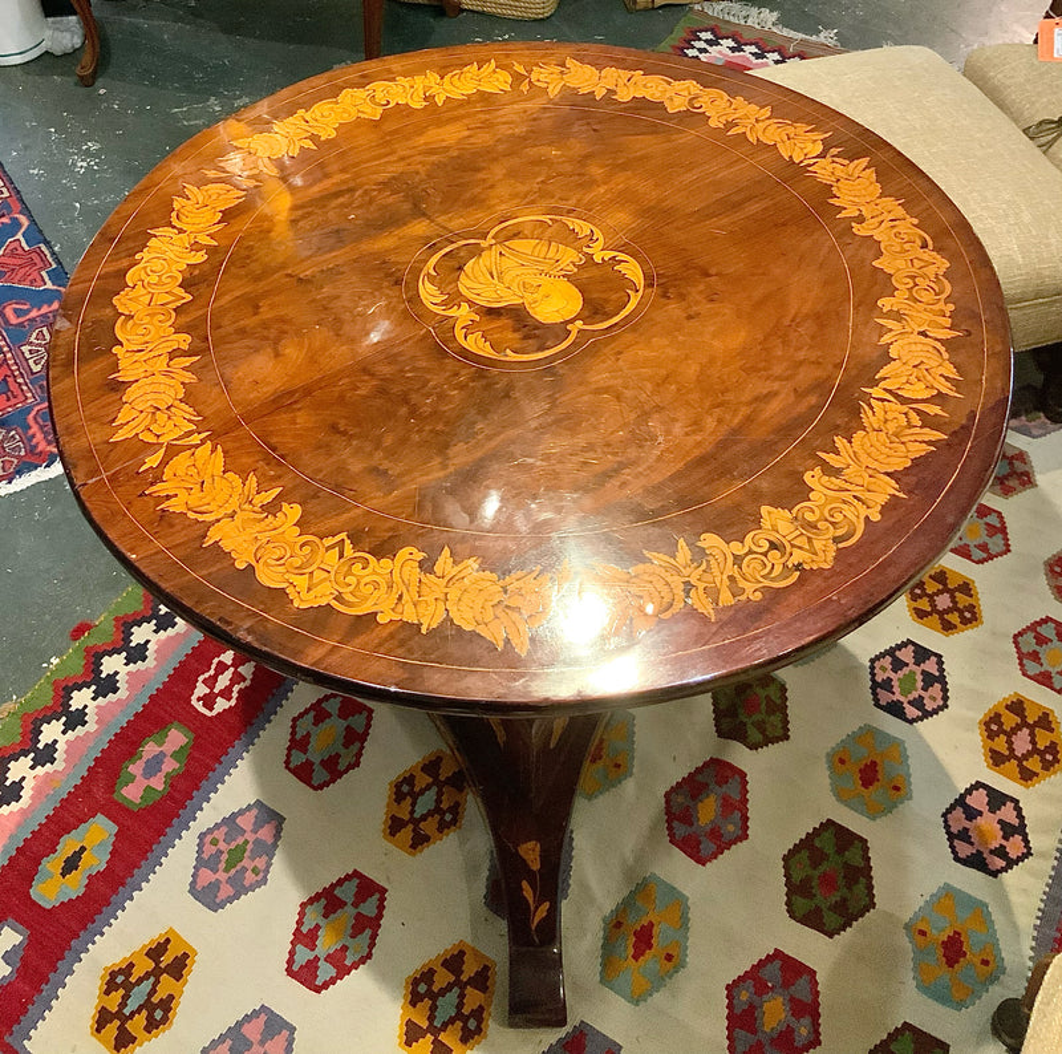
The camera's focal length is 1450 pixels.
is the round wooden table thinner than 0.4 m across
No
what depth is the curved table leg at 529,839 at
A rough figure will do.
~1.7 m
